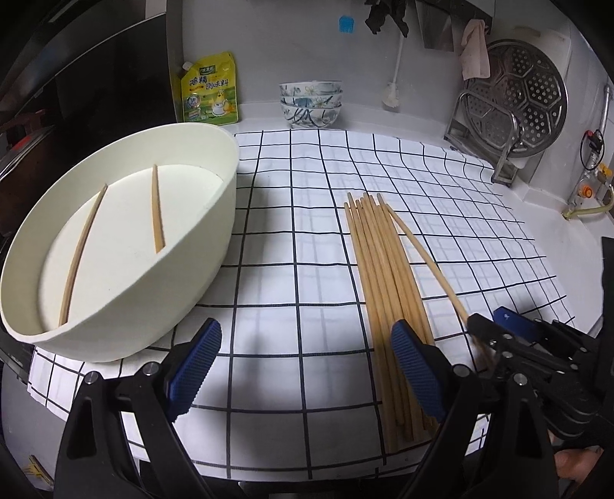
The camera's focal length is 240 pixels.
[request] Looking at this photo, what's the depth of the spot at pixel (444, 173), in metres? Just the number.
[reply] 0.353
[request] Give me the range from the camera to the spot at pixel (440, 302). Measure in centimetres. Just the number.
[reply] 18.4
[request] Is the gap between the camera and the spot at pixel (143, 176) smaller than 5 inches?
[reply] No.
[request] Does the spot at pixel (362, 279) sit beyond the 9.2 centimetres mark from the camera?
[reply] Yes.
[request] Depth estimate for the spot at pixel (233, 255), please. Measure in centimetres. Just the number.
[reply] 20.4
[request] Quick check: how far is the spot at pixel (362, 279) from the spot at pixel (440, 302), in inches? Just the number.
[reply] 3.0
